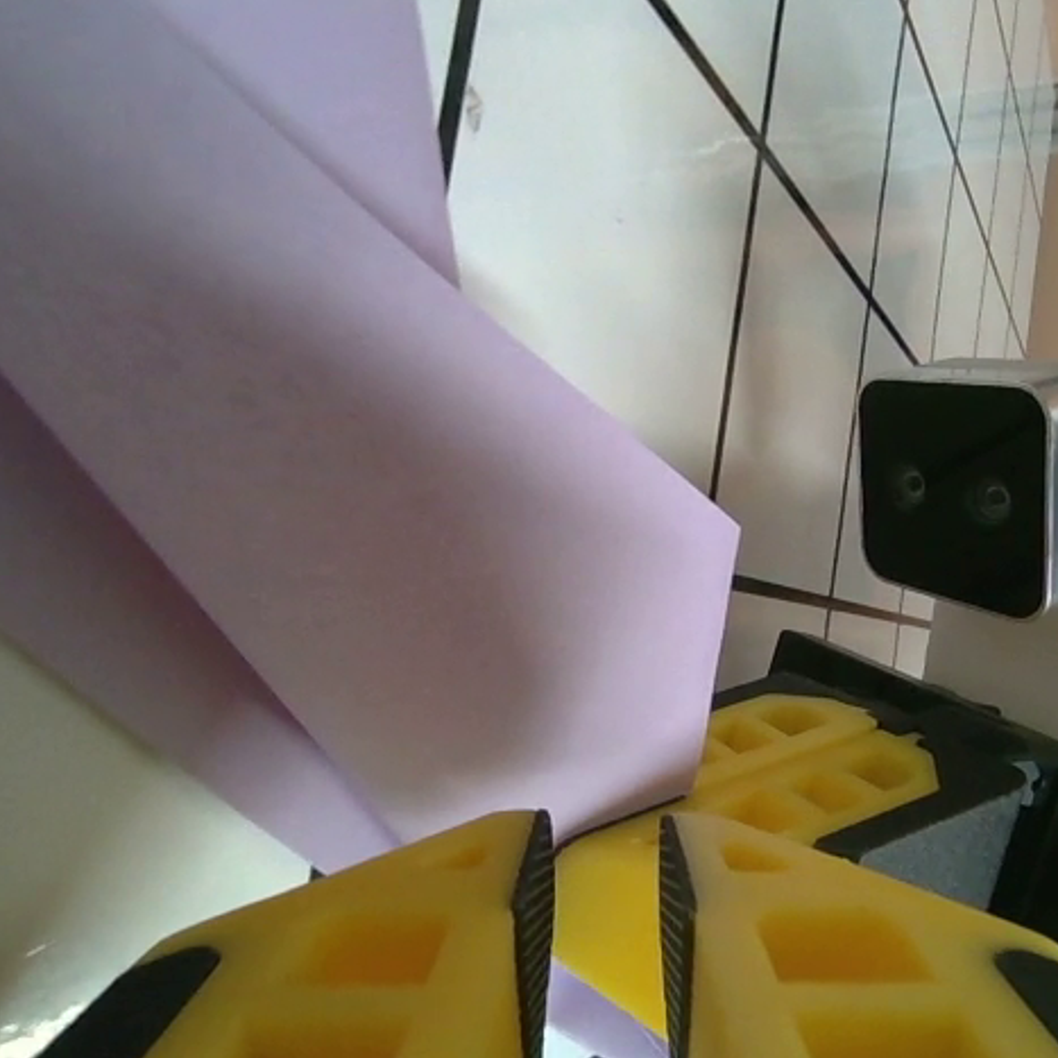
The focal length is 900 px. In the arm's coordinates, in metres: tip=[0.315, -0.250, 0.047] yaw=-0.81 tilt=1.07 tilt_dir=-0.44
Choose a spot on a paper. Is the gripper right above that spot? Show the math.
Paper: at (458, 572)
Going straight down, the gripper lands at: (380, 786)
Offset right in the image ≈ 0.006 m
Offset up in the image ≈ 0.026 m
Image right, in the arm's axes = (cos(yaw), sin(yaw)) = (cos(-0.81), sin(-0.81)) = (0.689, -0.724)
Image up, in the arm's axes = (-sin(yaw), cos(yaw)) = (0.724, 0.689)
Move = offset right × image right + offset up × image up = 0.006 × (0.689, -0.724) + 0.026 × (0.724, 0.689) = (0.023, 0.014) m
Target = tip + move = (0.315, -0.250) + (0.023, 0.014) = (0.338, -0.236) m
Distance to move = √(0.023² + 0.014²) = 0.027 m
Lined up (within 0.02 m)? 0.027 ≥ 0.02, so no
